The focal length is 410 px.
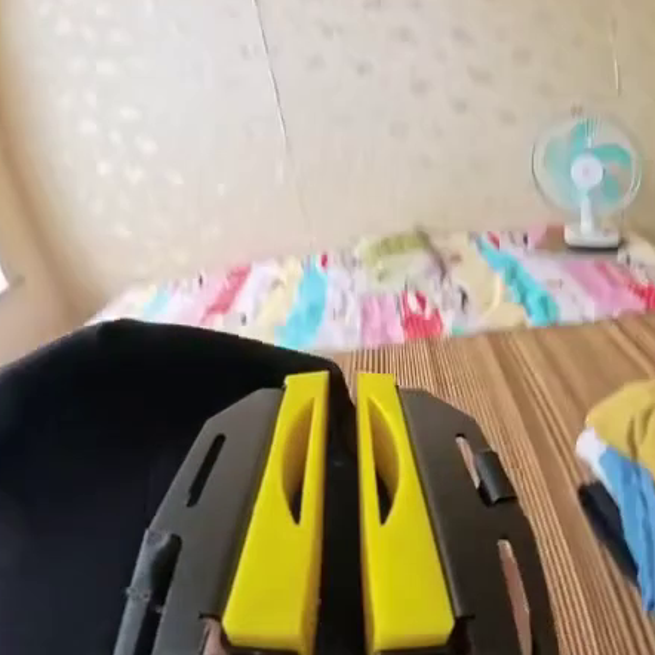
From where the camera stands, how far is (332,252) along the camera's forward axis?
5.266 feet

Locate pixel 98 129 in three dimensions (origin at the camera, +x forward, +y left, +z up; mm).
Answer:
(1514, 961, 872)

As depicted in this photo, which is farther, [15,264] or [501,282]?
[15,264]

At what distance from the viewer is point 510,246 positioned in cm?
132.2

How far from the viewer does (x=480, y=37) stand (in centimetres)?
122.8

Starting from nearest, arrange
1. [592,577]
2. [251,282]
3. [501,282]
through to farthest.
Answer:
[592,577] < [501,282] < [251,282]

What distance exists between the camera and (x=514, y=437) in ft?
1.87

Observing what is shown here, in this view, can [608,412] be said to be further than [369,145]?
No

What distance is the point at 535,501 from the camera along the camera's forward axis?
45.8 centimetres

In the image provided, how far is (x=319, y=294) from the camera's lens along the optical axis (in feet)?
4.21

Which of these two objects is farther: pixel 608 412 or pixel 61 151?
pixel 61 151

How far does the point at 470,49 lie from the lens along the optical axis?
1.25 meters

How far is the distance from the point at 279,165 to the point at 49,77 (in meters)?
1.15

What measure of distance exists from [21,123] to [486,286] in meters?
2.08

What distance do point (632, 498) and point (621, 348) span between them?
0.48 metres

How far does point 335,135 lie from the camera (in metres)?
1.45

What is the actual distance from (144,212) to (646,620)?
1959mm

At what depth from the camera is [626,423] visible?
384 mm

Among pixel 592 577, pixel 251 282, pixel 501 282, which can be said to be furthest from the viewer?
pixel 251 282

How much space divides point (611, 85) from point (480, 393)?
141.5cm

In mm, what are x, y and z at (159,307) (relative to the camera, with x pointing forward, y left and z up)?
(1505, 643, 89)

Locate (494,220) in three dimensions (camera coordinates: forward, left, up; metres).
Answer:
(1.506, -0.640, 0.430)

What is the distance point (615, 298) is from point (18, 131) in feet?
7.88
